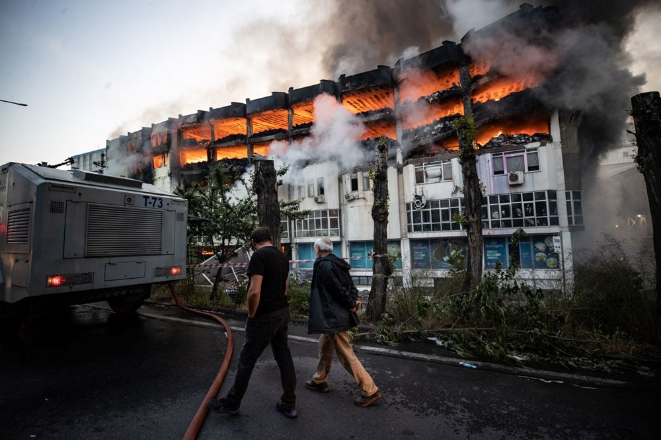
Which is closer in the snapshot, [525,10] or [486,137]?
[525,10]

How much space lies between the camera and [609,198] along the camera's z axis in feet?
85.6

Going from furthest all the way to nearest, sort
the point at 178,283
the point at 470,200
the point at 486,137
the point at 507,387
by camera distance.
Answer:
the point at 486,137
the point at 178,283
the point at 470,200
the point at 507,387

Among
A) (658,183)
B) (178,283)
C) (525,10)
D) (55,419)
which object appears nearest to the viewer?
(55,419)

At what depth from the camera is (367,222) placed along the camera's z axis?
26.2 meters

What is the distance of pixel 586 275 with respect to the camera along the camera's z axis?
5.49 metres

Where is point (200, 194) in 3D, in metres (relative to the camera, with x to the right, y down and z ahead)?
(-4.07, -0.80, 9.54)

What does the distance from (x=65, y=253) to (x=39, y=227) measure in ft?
1.56

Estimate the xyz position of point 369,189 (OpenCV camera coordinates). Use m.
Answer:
(3.32, -2.64, 26.14)

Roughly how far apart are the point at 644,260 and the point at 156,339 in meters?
8.46

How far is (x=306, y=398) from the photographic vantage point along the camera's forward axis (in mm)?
3215

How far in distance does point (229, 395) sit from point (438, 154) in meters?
24.3

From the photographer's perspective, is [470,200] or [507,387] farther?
[470,200]

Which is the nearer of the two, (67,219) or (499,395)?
(499,395)

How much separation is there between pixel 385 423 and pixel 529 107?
24.4 meters

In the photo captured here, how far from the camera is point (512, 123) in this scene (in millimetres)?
22641

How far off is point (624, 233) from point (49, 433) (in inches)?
1380

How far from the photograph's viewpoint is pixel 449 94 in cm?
2428

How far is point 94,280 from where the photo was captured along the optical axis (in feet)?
15.6

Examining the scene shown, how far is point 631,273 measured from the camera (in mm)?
5000

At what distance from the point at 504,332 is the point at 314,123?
29.4 m

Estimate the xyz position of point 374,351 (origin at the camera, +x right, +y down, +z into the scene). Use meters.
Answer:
(0.67, 1.99, 4.62)

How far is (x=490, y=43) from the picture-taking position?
74.2 feet
